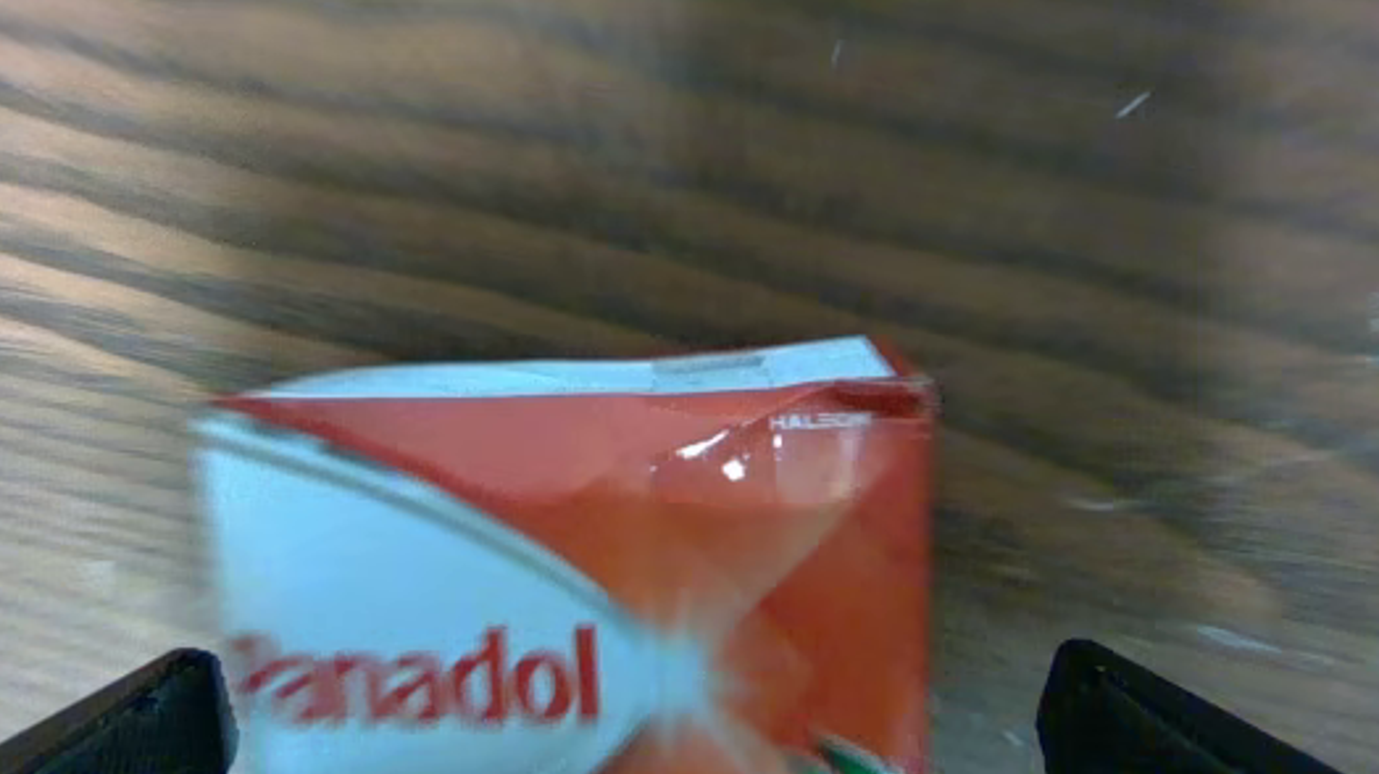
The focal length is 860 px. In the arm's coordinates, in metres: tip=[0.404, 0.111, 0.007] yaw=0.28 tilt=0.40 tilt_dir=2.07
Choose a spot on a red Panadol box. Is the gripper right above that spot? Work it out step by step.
Red Panadol box: pixel (609, 625)
Going straight down, the gripper lands at: (606, 691)
Offset right in the image ≈ 0.003 m
Offset up in the image ≈ 0.014 m
Image right, in the arm's axes = (cos(yaw), sin(yaw)) = (cos(0.28), sin(0.28)) = (0.961, 0.276)
Image up, in the arm's axes = (-sin(yaw), cos(yaw)) = (-0.276, 0.961)
Move = offset right × image right + offset up × image up = 0.003 × (0.961, 0.276) + 0.014 × (-0.276, 0.961) = (-0.001, 0.014) m
Goal = tip + move = (0.404, 0.111) + (-0.001, 0.014) = (0.403, 0.125) m
Distance to move = √((-0.001)² + 0.014²) = 0.014 m
Lined up (within 0.02 m)? 0.014 < 0.02, so yes
